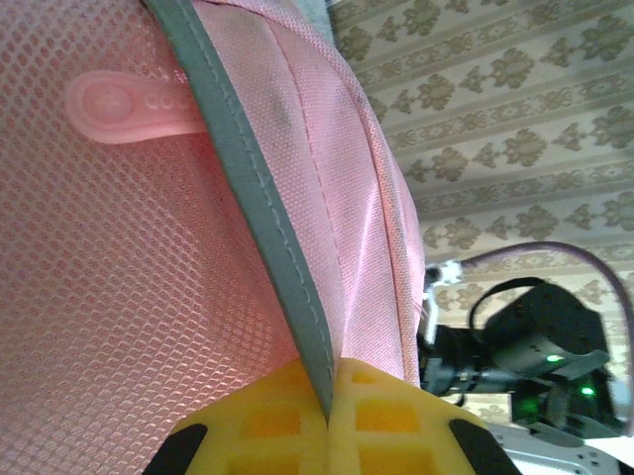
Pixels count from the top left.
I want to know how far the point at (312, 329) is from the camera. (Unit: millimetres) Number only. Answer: 78
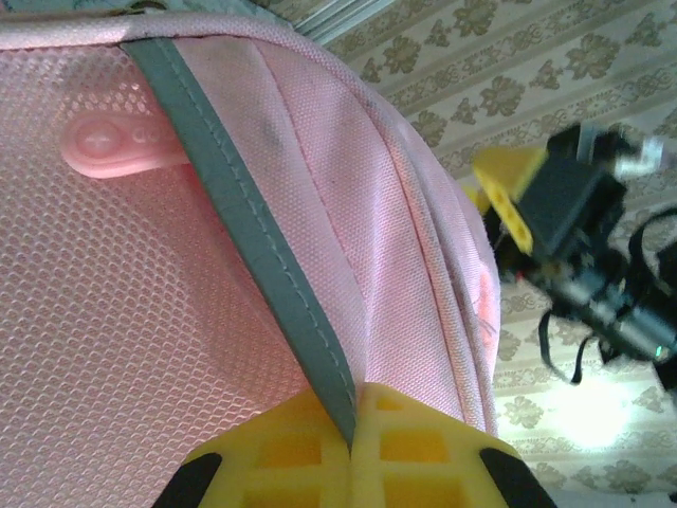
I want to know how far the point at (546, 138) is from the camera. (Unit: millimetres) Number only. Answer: 673
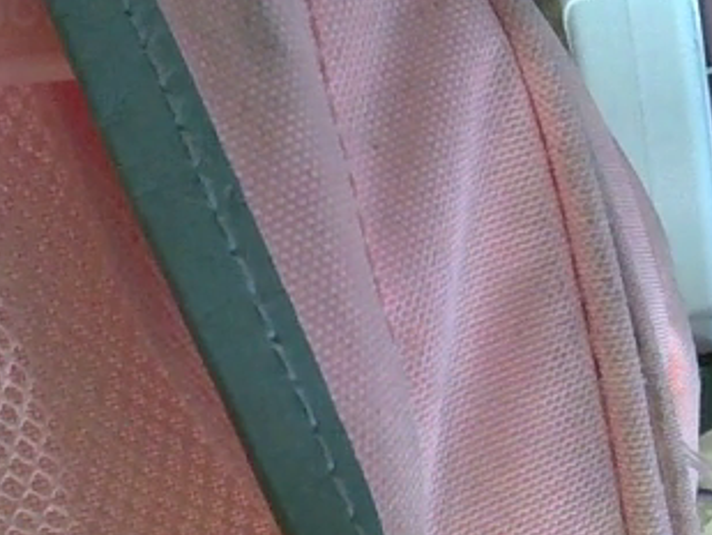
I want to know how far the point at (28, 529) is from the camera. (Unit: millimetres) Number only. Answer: 108
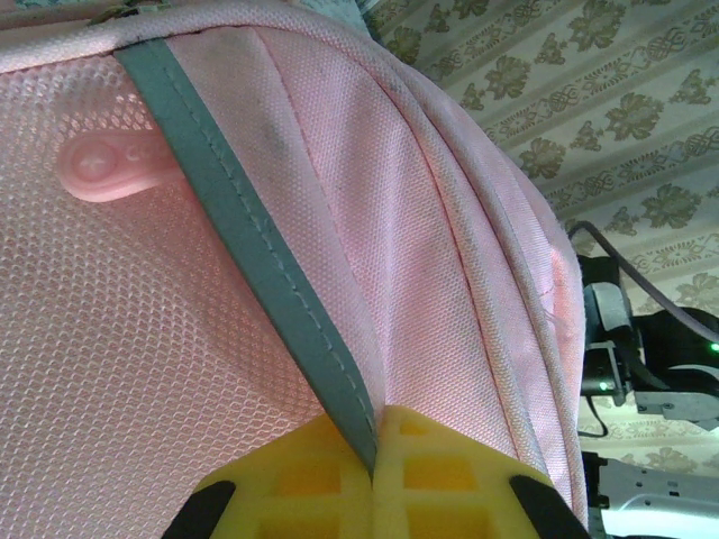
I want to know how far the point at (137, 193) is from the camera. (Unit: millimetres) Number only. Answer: 98
